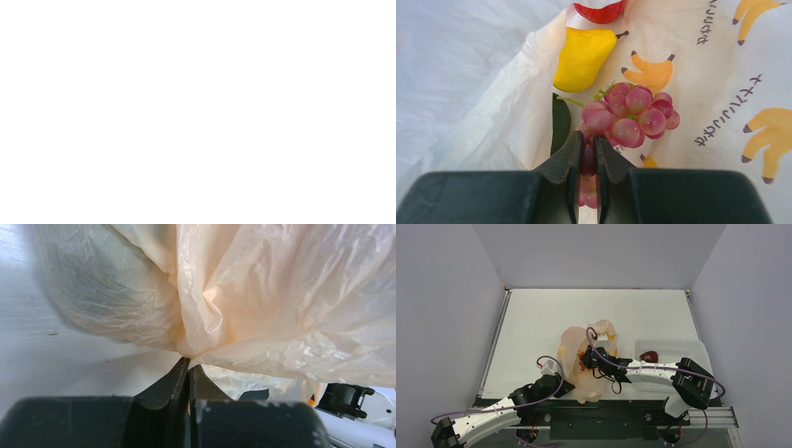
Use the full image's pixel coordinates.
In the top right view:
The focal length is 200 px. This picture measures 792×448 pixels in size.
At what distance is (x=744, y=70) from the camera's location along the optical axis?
0.19m

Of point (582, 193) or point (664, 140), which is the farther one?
point (664, 140)

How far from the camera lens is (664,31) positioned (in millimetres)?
232

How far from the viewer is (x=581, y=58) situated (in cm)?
20.8

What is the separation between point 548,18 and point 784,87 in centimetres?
30.1

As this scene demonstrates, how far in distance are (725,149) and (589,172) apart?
14.7 cm

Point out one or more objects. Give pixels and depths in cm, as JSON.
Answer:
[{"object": "red fruit", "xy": [600, 10], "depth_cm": 23.6}]

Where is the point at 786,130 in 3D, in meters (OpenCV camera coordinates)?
(0.168, 0.016, 0.173)

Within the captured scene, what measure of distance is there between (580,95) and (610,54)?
0.07 m

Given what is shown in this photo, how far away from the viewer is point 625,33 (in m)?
0.25

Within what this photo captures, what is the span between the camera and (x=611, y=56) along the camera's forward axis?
10.17 inches

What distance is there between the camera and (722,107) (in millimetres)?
197

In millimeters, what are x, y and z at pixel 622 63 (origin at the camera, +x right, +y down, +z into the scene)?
(36, -59, 251)

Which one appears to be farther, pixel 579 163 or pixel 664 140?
pixel 664 140

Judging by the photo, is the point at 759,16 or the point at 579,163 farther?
the point at 759,16

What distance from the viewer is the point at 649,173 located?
34 millimetres

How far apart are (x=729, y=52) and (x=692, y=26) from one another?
0.156 feet

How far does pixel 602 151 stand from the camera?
103 millimetres
